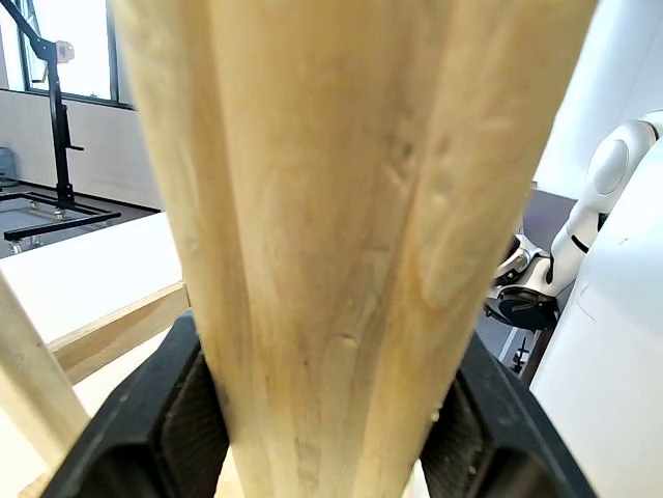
What's the distance to point (163, 361) from the camera position?
A) 4.2 inches B) 7.4 inches C) 2.4 inches D) 13.2 inches
Answer: C)
When you look at this picture and think about how far things are from the camera, which would you say is nearer, point (306, 55) or point (210, 476)?
A) point (210, 476) B) point (306, 55)
Answer: B)
What's the distance to point (529, 164) from the camera position?
A) 1.8 inches B) 1.2 inches
Answer: A)
From this vantage point, how far off is point (440, 177)?
A) 1.1 inches B) 2.6 inches C) 1.7 inches
Answer: C)
